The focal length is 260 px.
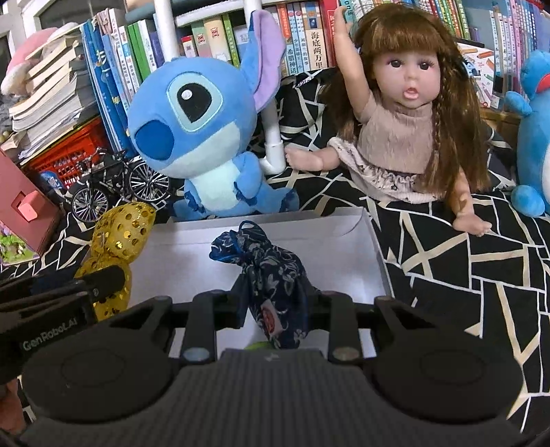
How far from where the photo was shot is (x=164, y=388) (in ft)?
0.150

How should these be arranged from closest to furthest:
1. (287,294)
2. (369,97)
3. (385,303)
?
1. (385,303)
2. (287,294)
3. (369,97)

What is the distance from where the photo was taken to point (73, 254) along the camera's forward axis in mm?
294

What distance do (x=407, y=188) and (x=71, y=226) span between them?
1.694 ft

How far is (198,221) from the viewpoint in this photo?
25.2 centimetres

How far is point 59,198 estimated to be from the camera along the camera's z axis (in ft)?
1.154

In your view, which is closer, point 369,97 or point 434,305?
point 434,305

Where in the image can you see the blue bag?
(272,279)

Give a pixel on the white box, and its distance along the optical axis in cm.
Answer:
[373, 248], 20.0 cm

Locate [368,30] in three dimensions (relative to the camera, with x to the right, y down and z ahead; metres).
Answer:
(0.088, -0.174, 0.175)

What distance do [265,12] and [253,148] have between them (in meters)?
0.201

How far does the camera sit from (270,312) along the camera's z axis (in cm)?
13.4

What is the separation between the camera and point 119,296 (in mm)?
165

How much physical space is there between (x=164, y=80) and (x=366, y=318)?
23.5 cm

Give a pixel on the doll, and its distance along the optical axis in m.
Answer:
(399, 113), 0.221 m

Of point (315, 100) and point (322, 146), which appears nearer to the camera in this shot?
point (315, 100)

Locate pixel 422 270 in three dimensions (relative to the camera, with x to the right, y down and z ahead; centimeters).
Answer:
(13.8, 4.6, 20.4)

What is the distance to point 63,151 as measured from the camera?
31.5 cm

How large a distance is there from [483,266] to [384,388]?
236 mm

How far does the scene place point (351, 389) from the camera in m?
0.047
